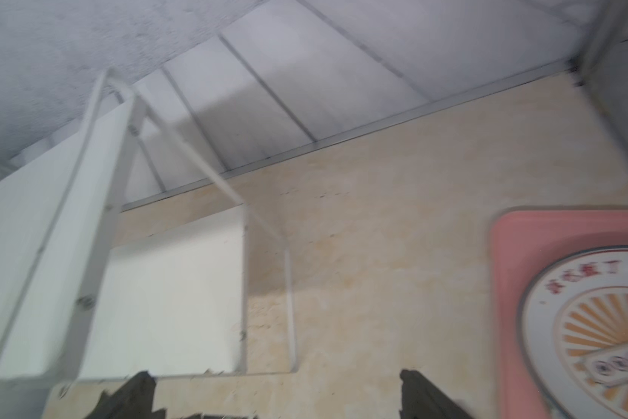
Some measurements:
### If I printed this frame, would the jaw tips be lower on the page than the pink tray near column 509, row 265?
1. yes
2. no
1. yes

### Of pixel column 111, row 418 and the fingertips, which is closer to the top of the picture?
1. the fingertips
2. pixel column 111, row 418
1. the fingertips

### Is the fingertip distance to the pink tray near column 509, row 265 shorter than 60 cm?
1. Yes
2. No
1. Yes

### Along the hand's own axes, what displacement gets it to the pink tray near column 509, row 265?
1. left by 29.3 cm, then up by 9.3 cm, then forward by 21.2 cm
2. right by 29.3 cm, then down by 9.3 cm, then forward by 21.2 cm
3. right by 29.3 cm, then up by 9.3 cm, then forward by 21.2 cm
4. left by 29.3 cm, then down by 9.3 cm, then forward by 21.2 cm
2. right by 29.3 cm, then down by 9.3 cm, then forward by 21.2 cm

